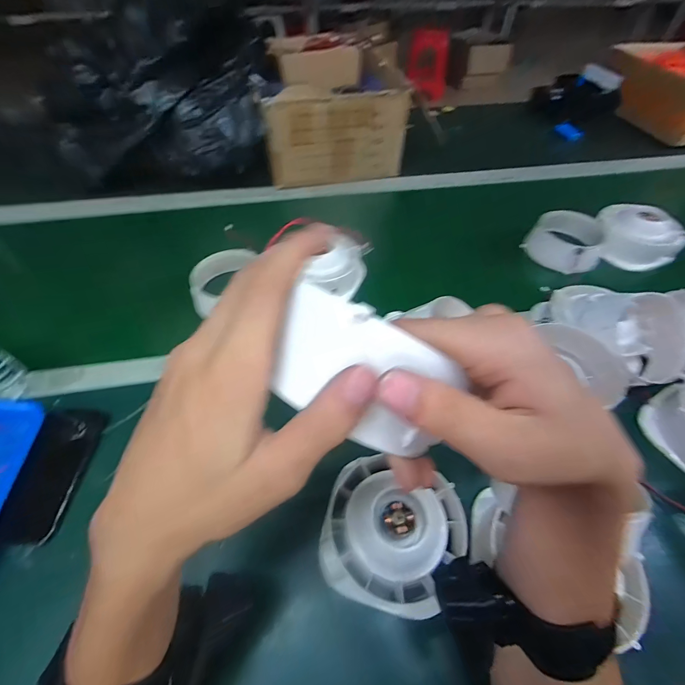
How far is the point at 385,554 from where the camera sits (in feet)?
0.980

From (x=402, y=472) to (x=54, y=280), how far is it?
108.4 centimetres

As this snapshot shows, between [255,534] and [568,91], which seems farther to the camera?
[568,91]

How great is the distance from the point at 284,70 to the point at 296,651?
3.159ft

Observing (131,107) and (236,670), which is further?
(131,107)

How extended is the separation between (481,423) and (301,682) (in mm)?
372

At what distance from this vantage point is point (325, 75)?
71.0 cm

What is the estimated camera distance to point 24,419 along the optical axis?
399mm

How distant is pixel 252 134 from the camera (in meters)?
0.650

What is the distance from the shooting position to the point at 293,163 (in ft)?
2.324

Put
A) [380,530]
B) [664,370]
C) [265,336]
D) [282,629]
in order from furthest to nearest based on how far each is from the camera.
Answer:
[664,370] → [282,629] → [380,530] → [265,336]

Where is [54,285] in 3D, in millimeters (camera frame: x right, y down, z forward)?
(-755, -149, 880)

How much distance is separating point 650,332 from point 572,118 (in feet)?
3.259

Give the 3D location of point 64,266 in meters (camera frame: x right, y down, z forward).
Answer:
(-0.733, -0.200, 0.888)

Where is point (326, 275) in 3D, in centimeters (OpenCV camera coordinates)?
(-2.7, -10.6, 54.8)

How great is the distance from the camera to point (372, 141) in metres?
0.731

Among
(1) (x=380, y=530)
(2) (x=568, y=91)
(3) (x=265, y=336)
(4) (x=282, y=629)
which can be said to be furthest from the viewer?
(2) (x=568, y=91)

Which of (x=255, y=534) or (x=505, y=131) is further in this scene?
(x=505, y=131)

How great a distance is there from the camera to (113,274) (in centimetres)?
97.5

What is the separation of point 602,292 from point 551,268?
6.44 inches

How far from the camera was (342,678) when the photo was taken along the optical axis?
33.7 cm

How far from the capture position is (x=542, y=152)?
90.4 centimetres

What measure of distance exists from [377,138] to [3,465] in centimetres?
80.9
